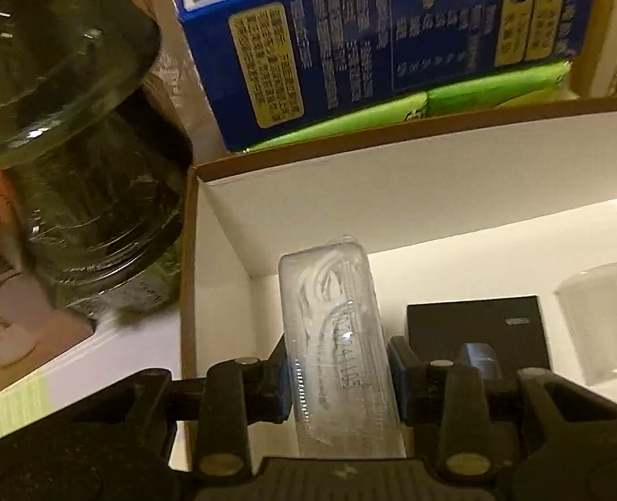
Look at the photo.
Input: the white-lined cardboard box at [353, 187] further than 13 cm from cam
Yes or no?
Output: Yes.
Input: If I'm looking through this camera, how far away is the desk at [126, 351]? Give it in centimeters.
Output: About 29 cm.
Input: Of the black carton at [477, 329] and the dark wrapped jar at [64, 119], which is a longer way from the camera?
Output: That's the black carton.
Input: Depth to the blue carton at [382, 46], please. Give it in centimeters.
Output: 21 cm from the camera.
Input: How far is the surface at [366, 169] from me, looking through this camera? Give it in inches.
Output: That's 9 in.
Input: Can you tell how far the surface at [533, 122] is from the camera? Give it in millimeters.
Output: Maybe 211 mm.
